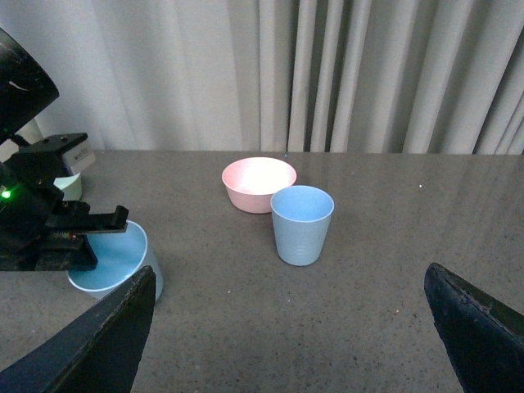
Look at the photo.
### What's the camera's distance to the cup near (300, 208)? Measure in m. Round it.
0.44 meters

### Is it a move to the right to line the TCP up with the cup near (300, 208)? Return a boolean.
true

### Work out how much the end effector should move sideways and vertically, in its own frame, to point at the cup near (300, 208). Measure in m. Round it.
right by 0.04 meters; down by 0.16 meters

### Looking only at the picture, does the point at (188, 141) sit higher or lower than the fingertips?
higher

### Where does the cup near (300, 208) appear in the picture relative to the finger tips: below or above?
above

